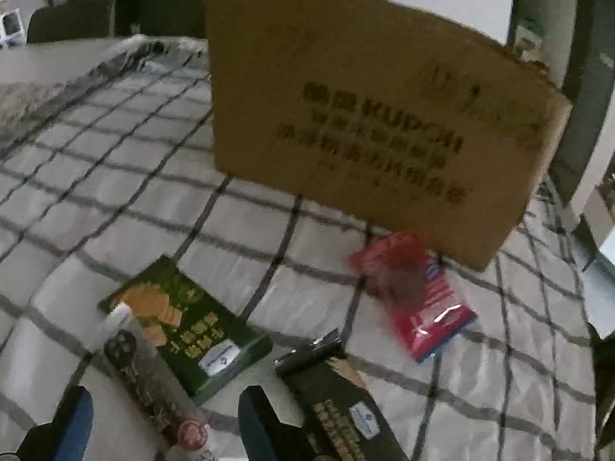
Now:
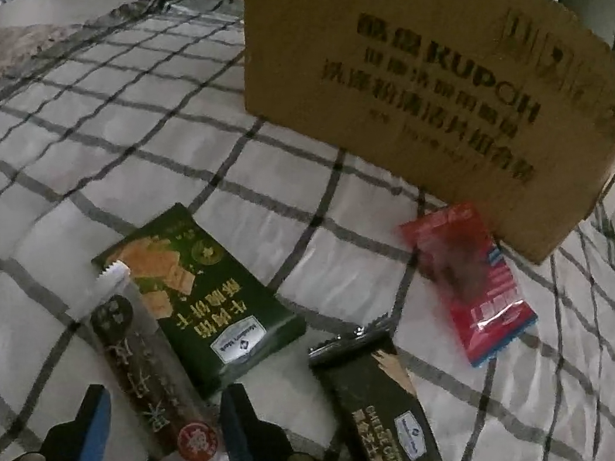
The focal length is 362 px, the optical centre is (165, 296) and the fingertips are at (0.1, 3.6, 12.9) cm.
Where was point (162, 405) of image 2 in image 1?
[164, 410]
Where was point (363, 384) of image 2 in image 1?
[321, 383]
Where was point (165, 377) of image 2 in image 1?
[165, 389]
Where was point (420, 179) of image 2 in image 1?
[367, 214]
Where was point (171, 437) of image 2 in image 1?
[172, 434]
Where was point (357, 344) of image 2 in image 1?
[315, 354]
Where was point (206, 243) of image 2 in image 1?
[188, 285]
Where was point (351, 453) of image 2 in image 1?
[316, 437]
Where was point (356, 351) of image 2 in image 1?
[314, 359]
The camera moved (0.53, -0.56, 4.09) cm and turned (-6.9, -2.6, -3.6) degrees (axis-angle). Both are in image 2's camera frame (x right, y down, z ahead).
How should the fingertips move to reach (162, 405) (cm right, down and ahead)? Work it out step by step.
Match in image 1: (164, 410)
Lens distortion: small
With the camera's turn undone = (164, 410) rotated by (6.9, 2.6, 3.6) degrees = (175, 364)
Shift in y = 364 - 405 = -41 px
Pixels from centre = 364 - 296 = 68 px
Depth = (focal length * move down - pixels from centre * move ahead) / shift = (362 * (-0.56) - 68 * 4.09) / (-41) = (-202.72 - 278.12) / (-41) = -480.84 / (-41) = 11.7 cm
Right of the camera = (x - centre x) * depth / focal length = (162 - 165) * 11.7 / 362 = -0.1 cm
Down from the camera = (y - centre y) * depth / focal length = (405 - 296) * 11.7 / 362 = 3.5 cm
Offset = (right, down, depth) - fingertips = (-0.1, 3.5, 11.7) - (0.1, 3.6, 12.9) = (-0.2, -0.1, -1.2) cm
Between the fingers? yes
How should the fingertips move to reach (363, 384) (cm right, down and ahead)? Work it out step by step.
Match in image 1: (321, 383)
Lens distortion: large, but it mostly cancels out here
With the camera's turn undone = (321, 383) rotated by (6.9, 2.6, 3.6) degrees = (333, 349)
Shift in y = 349 - 384 = -35 px
Pixels from centre = 349 - 296 = 53 px
Depth = (focal length * move down - pixels from centre * move ahead) / shift = (362 * (-0.56) - 53 * 4.09) / (-35) = (-202.72 - 216.77) / (-35) = -419.49 / (-35) = 12.0 cm
Right of the camera ~ 7.5 cm
Down from the camera ~ 3.3 cm
Offset = (right, down, depth) - fingertips = (7.5, 3.3, 12.0) - (0.1, 3.6, 12.9) = (7.4, -0.3, -0.9) cm
Between the fingers? no
